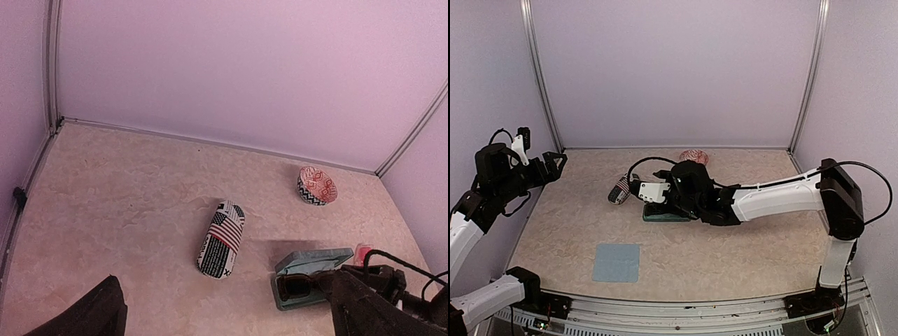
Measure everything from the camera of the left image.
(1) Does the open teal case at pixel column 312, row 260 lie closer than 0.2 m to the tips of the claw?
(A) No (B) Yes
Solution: A
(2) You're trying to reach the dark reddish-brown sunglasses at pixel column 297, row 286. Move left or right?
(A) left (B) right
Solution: B
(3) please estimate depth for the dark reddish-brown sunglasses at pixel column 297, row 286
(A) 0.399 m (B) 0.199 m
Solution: A
